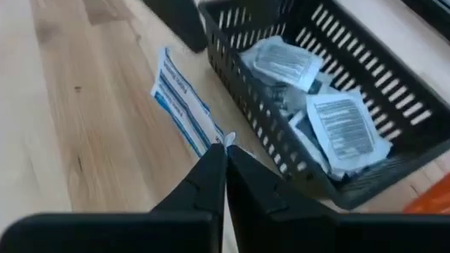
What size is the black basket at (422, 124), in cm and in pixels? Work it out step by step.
True span ≈ 15.3 cm
Opposite edges: (213, 0), (404, 176)
Span in pixels = √((404 - 213)² + (176 - 0)²) = 260 px
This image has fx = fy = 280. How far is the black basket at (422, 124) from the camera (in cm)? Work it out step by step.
Depth = focal length · true span / span in pixels = 280 · 15.3 / 260 = 16.5 cm
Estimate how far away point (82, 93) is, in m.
0.199
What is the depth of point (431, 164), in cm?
20.8
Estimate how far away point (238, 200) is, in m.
0.082
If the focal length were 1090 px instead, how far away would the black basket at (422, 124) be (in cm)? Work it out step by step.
Depth = focal length · true span / span in pixels = 1090 · 15.3 / 260 = 64.1 cm
